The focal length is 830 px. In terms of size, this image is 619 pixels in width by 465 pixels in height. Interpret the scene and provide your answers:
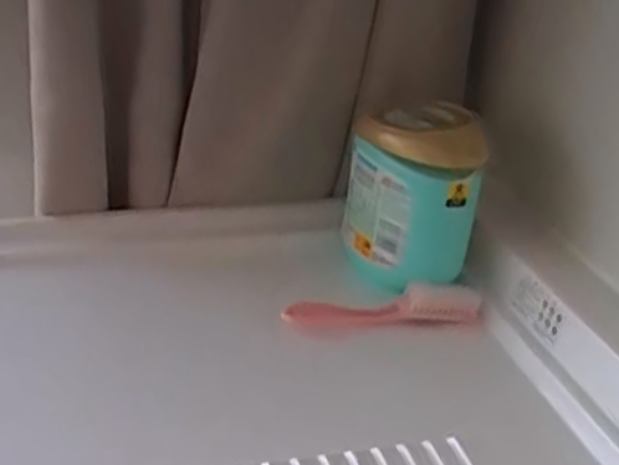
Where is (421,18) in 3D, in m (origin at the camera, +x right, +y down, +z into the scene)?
(0.124, -0.235, 0.914)

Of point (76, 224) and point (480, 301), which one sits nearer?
point (480, 301)

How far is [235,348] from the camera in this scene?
0.85 m

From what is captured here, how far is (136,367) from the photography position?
2.954ft

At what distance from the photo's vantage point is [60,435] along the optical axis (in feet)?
3.32

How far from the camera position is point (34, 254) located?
856mm

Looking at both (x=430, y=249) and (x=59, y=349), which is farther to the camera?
(x=59, y=349)

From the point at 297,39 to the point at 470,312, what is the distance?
32.9 cm

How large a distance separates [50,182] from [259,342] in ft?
1.45

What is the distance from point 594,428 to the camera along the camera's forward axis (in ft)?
2.57

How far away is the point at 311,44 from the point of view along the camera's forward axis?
87.3 cm

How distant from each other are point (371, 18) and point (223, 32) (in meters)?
0.16

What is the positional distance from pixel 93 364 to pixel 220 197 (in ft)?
0.82

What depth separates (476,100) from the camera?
3.418 feet

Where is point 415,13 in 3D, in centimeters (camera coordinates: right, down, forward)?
(11.6, -23.8, 90.5)

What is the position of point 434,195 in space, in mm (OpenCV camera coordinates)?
(116, -34, 767)

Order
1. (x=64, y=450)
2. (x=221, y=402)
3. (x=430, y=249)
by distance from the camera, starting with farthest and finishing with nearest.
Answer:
1. (x=64, y=450)
2. (x=221, y=402)
3. (x=430, y=249)

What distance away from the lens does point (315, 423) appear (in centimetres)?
84.1

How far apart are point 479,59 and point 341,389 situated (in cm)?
44.5

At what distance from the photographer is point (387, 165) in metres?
0.82

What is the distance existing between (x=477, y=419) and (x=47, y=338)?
0.49 m

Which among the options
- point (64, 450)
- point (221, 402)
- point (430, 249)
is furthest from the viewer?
point (64, 450)

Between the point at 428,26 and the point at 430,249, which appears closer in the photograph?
the point at 430,249
